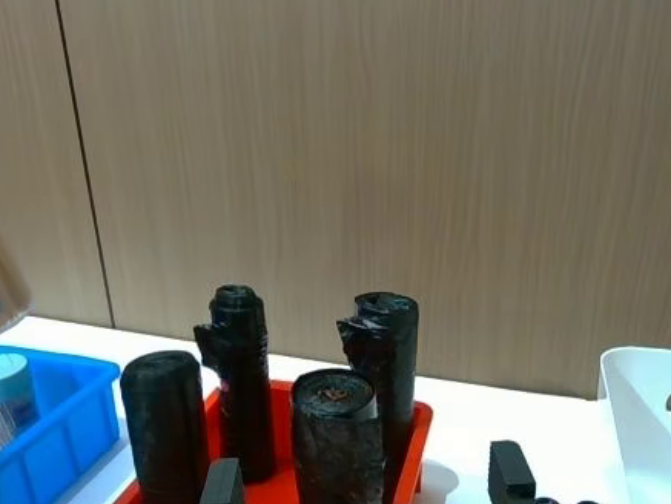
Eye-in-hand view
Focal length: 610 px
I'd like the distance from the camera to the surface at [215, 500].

14.2 cm

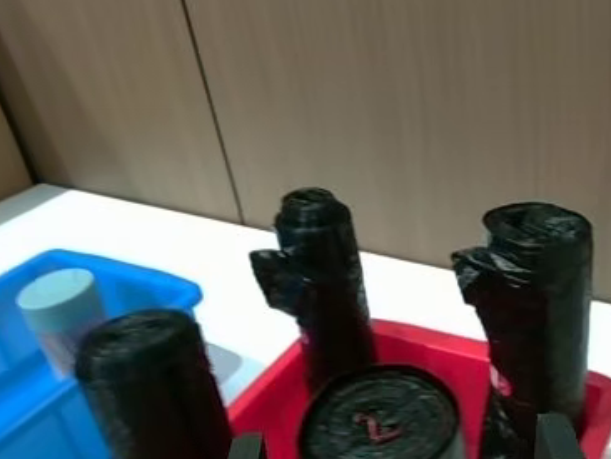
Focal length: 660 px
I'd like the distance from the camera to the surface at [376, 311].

52.4 cm

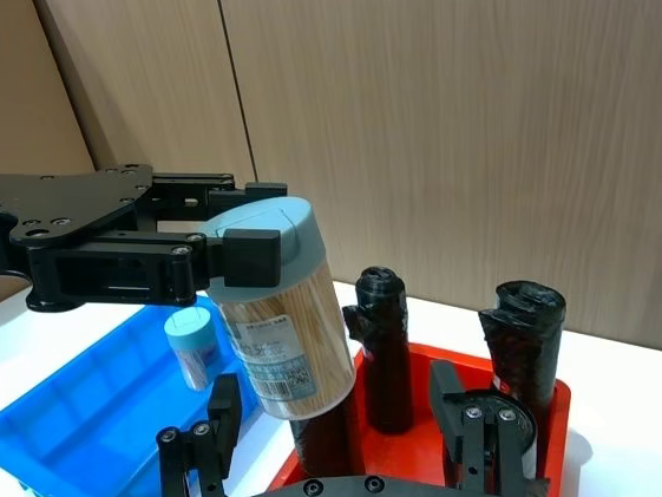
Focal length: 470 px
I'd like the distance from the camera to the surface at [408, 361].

40.6 cm

